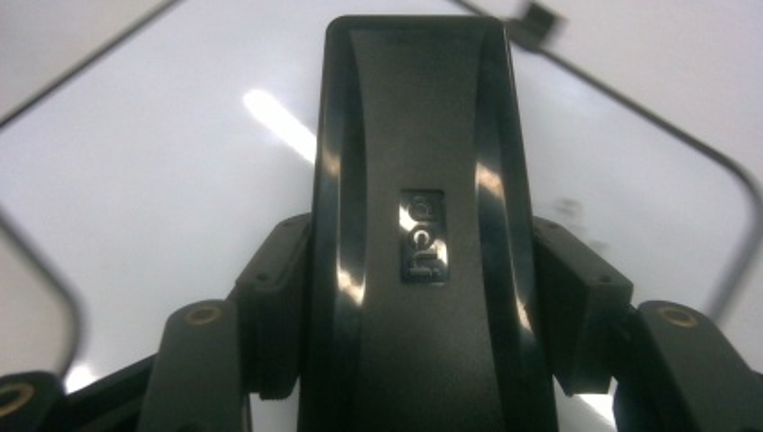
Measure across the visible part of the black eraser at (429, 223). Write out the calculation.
Physical size ≈ 4.3 cm
Endpoints: (314, 223), (529, 223)
Apparent size = 529 - 314 = 215 px
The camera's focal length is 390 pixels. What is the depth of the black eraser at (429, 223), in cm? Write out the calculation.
Depth = focal length · physical size / apparent size = 390 · 4.3 / 215 = 7.8 cm
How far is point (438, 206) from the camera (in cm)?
7.9
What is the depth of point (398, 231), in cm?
7.8
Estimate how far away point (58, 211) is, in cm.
11.9
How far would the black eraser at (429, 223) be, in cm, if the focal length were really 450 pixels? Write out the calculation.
Depth = focal length · physical size / apparent size = 450 · 4.3 / 215 = 9.0 cm
